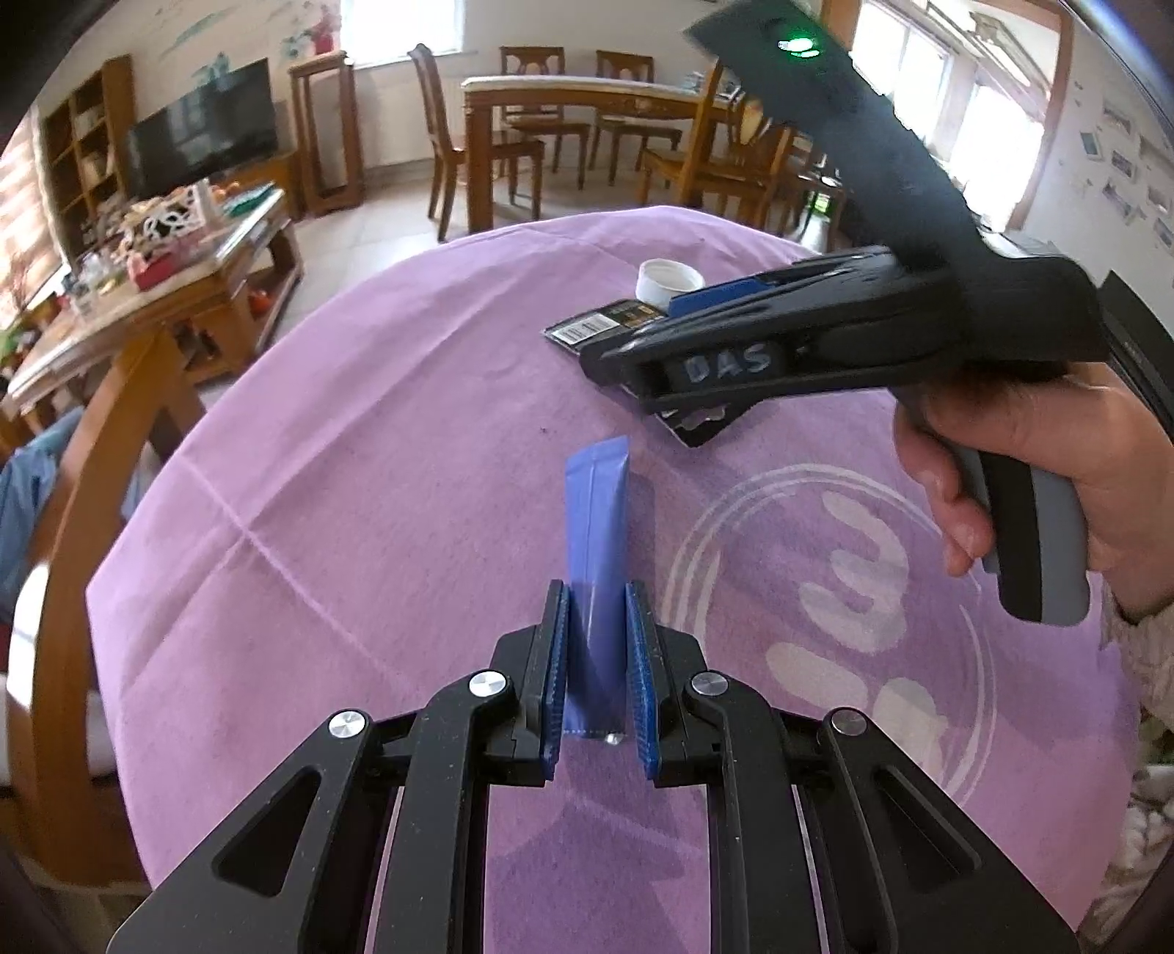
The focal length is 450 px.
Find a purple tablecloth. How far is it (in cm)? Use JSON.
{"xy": [353, 470], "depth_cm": 16.2}
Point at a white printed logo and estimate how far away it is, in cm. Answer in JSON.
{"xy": [844, 588], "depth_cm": 15.0}
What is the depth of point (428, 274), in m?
0.25
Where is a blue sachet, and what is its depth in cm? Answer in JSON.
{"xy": [596, 514], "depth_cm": 14.1}
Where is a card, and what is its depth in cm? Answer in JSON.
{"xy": [595, 329], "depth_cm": 21.6}
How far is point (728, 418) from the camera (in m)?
0.19
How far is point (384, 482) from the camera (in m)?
0.16
